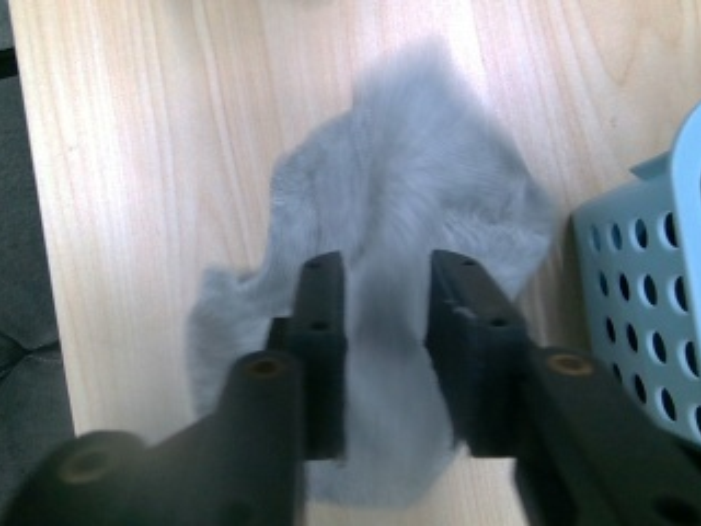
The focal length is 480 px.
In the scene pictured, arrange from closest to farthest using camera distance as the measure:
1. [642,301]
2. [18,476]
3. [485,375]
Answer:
[485,375] < [642,301] < [18,476]

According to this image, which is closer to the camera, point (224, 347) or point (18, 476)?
point (224, 347)

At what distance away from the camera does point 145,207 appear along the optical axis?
0.195 meters

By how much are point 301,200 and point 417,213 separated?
0.046m

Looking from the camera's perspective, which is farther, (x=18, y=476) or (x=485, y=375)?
(x=18, y=476)

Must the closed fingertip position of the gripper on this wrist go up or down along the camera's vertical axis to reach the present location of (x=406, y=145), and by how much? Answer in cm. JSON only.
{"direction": "up", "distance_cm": 5.1}

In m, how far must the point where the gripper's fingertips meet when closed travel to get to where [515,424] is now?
0.045

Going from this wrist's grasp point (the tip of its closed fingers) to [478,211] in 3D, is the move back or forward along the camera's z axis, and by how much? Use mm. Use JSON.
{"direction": "forward", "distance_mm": 66}

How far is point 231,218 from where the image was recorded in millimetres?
191

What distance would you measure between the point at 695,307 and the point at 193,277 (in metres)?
0.164

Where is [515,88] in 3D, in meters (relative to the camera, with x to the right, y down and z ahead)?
(0.063, -0.066, 0.181)

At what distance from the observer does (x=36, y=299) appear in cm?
31.0

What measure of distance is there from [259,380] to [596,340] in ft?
0.468

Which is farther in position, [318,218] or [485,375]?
[318,218]

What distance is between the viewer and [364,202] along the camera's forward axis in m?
0.182

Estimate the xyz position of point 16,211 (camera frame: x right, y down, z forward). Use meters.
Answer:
(-0.200, -0.031, 0.281)

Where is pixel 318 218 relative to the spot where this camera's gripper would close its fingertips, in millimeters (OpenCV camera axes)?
(-20, -24, 73)

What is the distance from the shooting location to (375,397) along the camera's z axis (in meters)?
0.177

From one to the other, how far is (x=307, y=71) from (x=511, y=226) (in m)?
0.100

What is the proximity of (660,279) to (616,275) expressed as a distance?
27 millimetres

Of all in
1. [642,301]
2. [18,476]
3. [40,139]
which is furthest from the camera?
[18,476]

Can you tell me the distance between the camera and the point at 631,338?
0.142 m

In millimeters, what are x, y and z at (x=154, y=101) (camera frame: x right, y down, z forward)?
(-81, -66, 195)

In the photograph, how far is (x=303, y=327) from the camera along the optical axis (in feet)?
0.255

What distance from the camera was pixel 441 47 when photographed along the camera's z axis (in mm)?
184

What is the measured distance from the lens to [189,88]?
0.634 ft

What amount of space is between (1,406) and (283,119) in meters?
0.282
